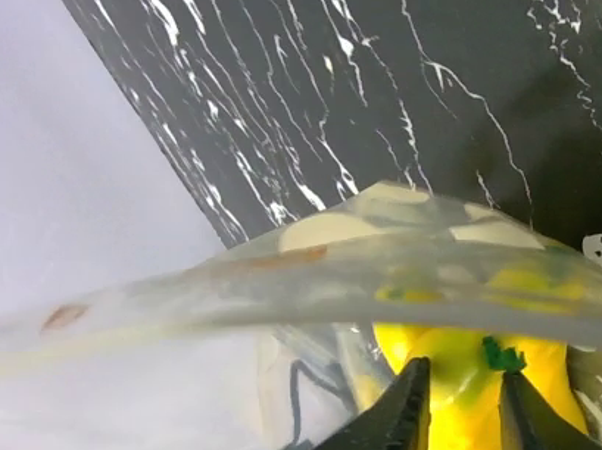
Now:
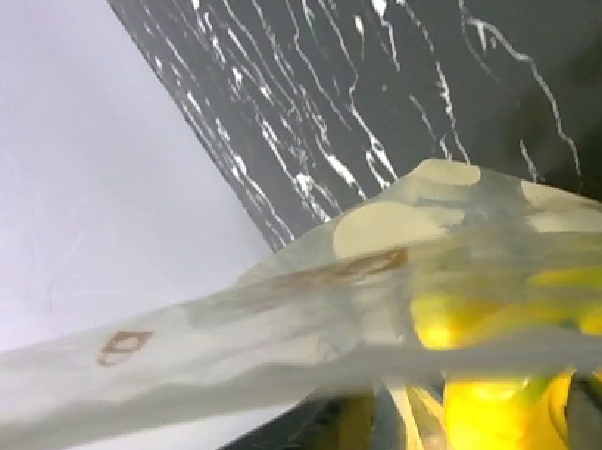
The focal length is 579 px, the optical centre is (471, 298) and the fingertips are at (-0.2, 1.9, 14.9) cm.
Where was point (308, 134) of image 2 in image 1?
[281, 164]
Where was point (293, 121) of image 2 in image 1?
[267, 152]
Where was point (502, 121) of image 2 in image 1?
[460, 153]
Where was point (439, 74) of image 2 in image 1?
[402, 110]
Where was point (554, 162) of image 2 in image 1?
[507, 190]
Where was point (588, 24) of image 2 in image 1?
[530, 68]
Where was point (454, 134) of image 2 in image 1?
[417, 165]
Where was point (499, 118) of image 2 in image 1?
[457, 150]
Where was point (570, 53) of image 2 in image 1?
[516, 93]
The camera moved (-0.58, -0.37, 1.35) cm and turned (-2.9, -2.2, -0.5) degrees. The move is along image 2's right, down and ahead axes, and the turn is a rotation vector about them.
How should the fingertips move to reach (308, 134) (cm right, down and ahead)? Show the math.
In image 1: (281, 164)
Lens distortion: small
With the camera's turn undone = (281, 164) rotated by (2.9, 2.2, 0.5) degrees = (304, 133)
Disparity in x = 304 - 308 = -4 px, too small to triangulate
Depth ≈ 33.7 cm
Right of the camera = (x - centre x) × depth / focal length = (308 - 471) × 33.7 / 579 = -9.5 cm
Down from the camera = (y - centre y) × depth / focal length = (134 - 298) × 33.7 / 579 = -9.5 cm
Offset = (right, down, depth) - fingertips = (-9.5, -9.5, 33.7) - (-0.2, 1.9, 14.9) = (-9.3, -11.4, 18.8) cm
Between the fingers? no
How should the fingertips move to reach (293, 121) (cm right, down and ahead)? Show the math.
In image 1: (267, 152)
Lens distortion: small
With the camera's turn undone = (267, 152) rotated by (2.9, 2.2, 0.5) degrees = (290, 121)
Disparity in x = 290 - 293 = -3 px, too small to triangulate
Depth ≈ 34.2 cm
Right of the camera ≈ -10.6 cm
Down from the camera ≈ -10.6 cm
Offset = (right, down, depth) - fingertips = (-10.6, -10.6, 34.2) - (-0.2, 1.9, 14.9) = (-10.4, -12.5, 19.3) cm
Between the fingers? no
